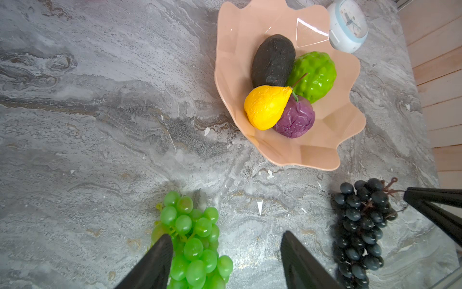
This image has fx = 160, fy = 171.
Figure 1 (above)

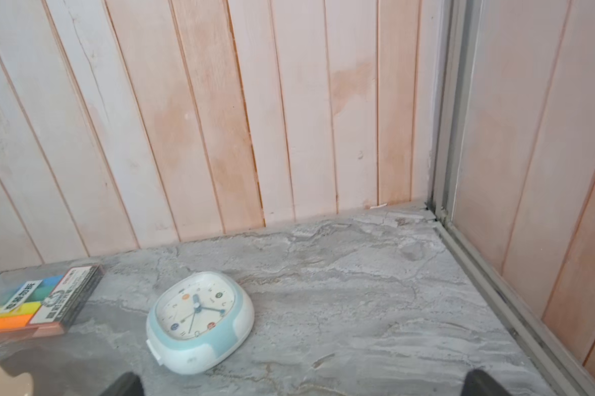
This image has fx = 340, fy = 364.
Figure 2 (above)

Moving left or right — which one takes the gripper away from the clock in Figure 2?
right
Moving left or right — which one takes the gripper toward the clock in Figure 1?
right
